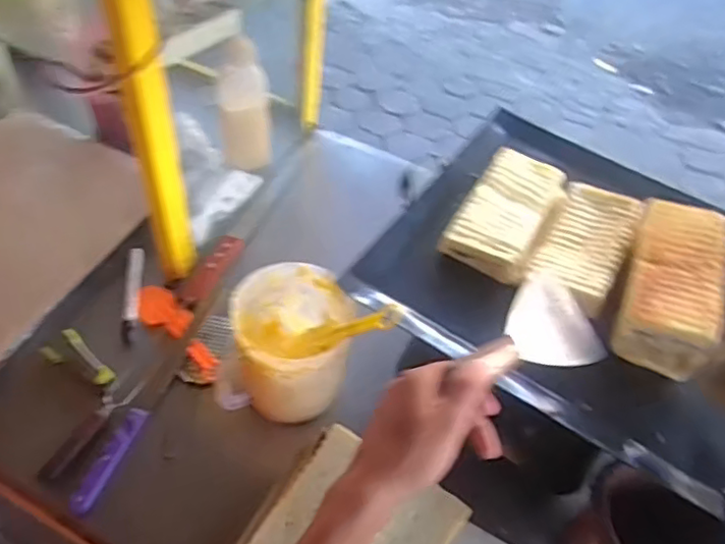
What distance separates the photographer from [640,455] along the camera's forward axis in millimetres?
574

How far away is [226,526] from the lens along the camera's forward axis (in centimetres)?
67.3

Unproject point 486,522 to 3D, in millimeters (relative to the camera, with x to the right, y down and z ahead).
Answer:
(128, 261, 664)

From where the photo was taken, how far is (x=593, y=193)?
0.764 metres

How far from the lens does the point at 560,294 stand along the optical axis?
0.607m

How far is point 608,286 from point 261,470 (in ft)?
1.378

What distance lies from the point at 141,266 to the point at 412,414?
0.510m

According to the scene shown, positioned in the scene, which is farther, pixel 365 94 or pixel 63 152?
pixel 365 94

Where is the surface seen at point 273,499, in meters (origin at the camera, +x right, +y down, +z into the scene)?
(-0.091, 0.232, 0.634)

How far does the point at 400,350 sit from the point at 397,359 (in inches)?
0.41

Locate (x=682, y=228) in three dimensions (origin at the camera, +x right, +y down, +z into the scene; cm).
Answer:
(33.3, -4.5, 67.7)

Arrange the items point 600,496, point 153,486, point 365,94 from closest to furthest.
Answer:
point 600,496, point 153,486, point 365,94

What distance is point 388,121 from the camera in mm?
2489

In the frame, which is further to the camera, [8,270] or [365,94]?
[365,94]

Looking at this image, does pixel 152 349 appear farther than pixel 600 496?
Yes

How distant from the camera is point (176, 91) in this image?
940 millimetres

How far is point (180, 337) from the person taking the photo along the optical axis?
2.463 ft

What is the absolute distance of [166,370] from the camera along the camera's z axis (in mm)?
724

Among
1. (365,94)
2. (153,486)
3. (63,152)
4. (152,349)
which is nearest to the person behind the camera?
(153,486)

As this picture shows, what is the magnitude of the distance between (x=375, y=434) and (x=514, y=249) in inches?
12.26

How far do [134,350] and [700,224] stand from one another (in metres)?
0.642

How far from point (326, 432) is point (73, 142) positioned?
0.585m

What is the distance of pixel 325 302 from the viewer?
2.305ft
